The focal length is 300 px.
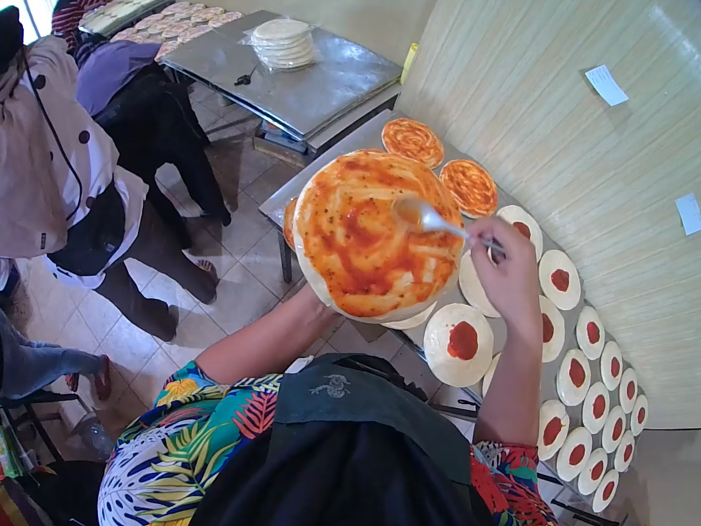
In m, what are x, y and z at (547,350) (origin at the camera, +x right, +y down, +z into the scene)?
(0.566, 0.234, 0.698)

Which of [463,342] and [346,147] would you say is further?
[346,147]

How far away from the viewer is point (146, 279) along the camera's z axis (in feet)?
4.321

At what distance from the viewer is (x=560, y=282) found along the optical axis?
802mm

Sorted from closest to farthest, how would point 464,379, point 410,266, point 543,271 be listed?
point 410,266 < point 464,379 < point 543,271

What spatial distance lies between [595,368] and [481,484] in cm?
102.1

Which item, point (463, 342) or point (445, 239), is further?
point (463, 342)

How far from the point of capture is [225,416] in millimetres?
204

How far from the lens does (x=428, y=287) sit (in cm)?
34.4

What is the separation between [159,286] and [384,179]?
148.0cm

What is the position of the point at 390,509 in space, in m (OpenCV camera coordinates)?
(0.030, 0.174, 0.159)

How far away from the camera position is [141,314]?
3.234 ft

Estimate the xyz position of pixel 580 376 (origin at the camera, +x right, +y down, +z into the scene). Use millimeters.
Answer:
(811, 373, 765)

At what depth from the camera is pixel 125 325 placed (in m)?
1.221

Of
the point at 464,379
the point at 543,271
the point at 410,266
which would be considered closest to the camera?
the point at 410,266

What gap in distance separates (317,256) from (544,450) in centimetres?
96.6

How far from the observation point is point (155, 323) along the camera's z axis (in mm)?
1114

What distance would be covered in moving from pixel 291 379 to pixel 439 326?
1.629 ft

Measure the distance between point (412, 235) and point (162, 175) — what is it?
6.258ft

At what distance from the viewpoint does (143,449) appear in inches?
5.72

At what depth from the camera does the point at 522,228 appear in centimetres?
84.6

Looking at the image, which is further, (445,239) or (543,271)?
(543,271)

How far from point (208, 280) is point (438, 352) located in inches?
39.72
